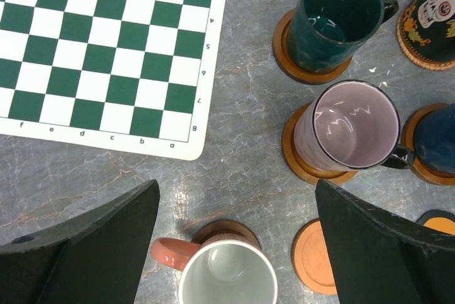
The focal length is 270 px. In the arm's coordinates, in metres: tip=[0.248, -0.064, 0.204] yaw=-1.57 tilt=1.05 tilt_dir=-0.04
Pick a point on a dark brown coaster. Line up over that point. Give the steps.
Dark brown coaster: pixel (306, 77)
Where the gripper would land: (229, 194)
Gap right in the image ≈ 0.098 m
Gap up in the image ≈ 0.148 m
Image right, in the arm's axes = (cos(yaw), sin(yaw)) = (cos(-1.57), sin(-1.57)) = (0.001, -1.000)
Image up, in the arm's axes = (-sin(yaw), cos(yaw)) = (1.000, 0.001)
Move = gap right × image right + gap up × image up = 0.098 × (0.001, -1.000) + 0.148 × (1.000, 0.001) = (0.148, -0.098) m
Goal = tip + move = (0.248, -0.064) + (0.148, -0.098) = (0.396, -0.162) m
Length of the move = √(0.148² + (-0.098)²) = 0.178 m
Already lined up (within 0.02 m)? 0.178 ≥ 0.02, so no
